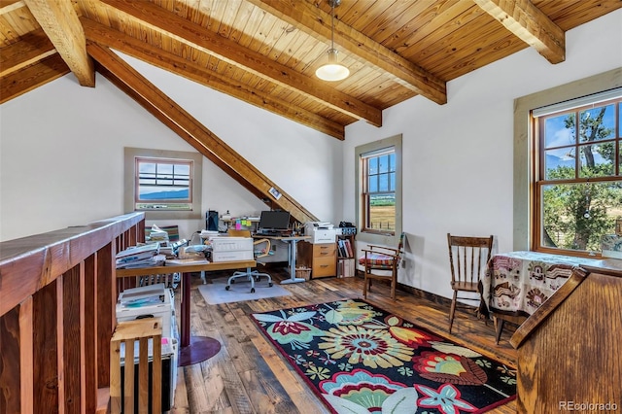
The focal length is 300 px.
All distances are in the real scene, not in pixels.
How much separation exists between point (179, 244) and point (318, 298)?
1.90 m

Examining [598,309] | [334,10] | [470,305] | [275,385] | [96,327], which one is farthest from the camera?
[470,305]

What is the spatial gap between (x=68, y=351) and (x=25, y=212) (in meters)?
5.02

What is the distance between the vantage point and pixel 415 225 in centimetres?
409

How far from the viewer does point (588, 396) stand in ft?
2.01

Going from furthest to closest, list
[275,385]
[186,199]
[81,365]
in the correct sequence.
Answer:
[186,199]
[275,385]
[81,365]

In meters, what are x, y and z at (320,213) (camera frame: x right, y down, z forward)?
(0.17, 0.12, 5.55)

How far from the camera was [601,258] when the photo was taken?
94.7 inches

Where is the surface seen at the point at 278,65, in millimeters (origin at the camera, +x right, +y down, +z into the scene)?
(-415, -1803, 3805)

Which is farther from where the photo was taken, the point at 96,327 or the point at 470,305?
the point at 470,305

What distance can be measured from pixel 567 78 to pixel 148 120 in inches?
215

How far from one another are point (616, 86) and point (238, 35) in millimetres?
3489

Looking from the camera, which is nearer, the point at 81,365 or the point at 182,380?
the point at 81,365

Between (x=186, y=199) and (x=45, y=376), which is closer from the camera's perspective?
(x=45, y=376)

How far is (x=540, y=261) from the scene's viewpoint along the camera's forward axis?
236 centimetres

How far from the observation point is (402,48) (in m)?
3.15

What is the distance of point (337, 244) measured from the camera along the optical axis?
5.20 metres

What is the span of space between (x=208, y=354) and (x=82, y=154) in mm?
4034

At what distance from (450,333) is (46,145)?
19.5 feet

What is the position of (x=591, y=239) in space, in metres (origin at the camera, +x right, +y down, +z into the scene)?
(2.39, 0.28, 2.55)

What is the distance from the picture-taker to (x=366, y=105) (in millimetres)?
4582

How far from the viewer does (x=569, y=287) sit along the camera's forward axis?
2.18ft

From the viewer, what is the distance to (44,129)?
4.47 metres
